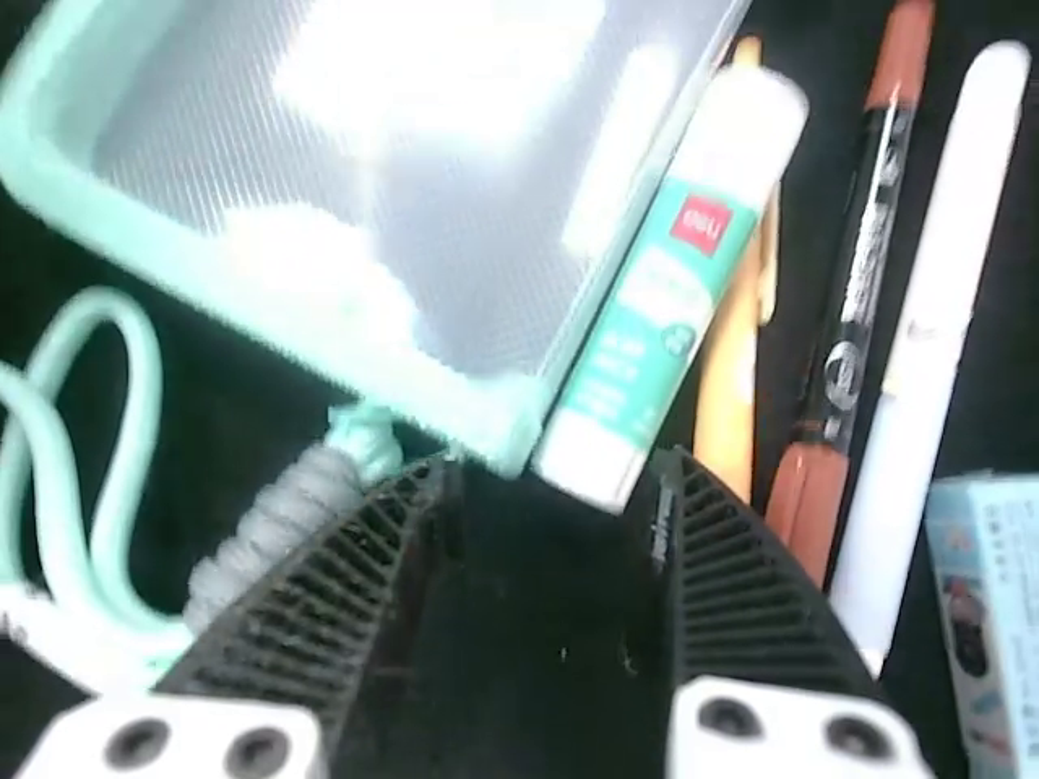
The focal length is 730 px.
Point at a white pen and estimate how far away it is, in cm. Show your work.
Location: (874, 559)
Edges: (893, 345), (958, 361)
Size in pixels = √((958 - 893)² + (361 - 345)²) = 67 px
True size ≈ 1.3 cm
Depth = focal length · true size / size in pixels = 730 · 1.3 / 67 = 14.2 cm
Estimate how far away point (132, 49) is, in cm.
15.5
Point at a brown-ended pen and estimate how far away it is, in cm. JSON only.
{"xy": [802, 510], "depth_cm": 13.5}
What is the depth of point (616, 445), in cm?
12.7
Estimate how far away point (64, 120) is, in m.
0.149
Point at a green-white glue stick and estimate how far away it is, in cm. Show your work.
Location: (737, 145)
Edges: (572, 493), (771, 72)
Size in pixels = √((771 - 572)² + (493 - 72)²) = 466 px
True size ≈ 8.7 cm
Depth = focal length · true size / size in pixels = 730 · 8.7 / 466 = 13.6 cm
